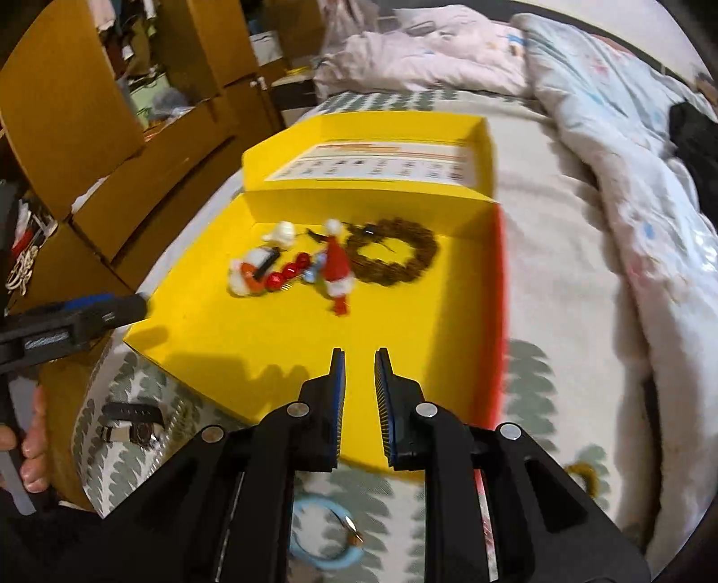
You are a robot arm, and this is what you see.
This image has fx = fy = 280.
Which is further off, pixel (564,298) or pixel (476,244)? Reply in plain English.
=> Between pixel (564,298) and pixel (476,244), the object deeper in the scene is pixel (476,244).
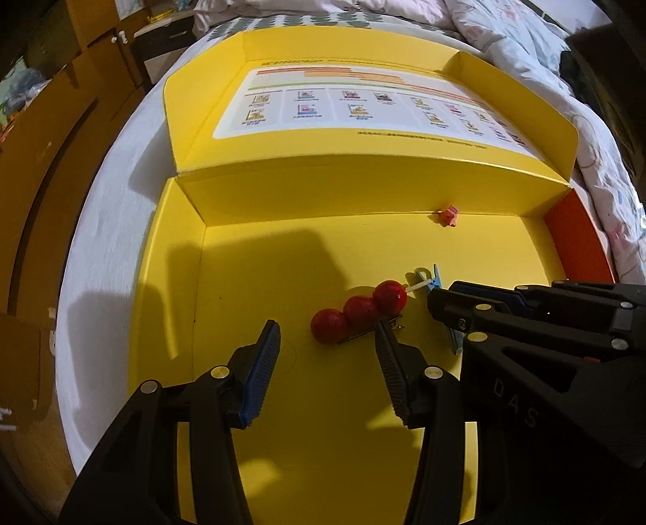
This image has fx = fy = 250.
Which is further off, pixel (402,115) or pixel (322,313)? Reply in plain English.
=> Between pixel (402,115) and pixel (322,313), the object deeper in the scene is pixel (402,115).
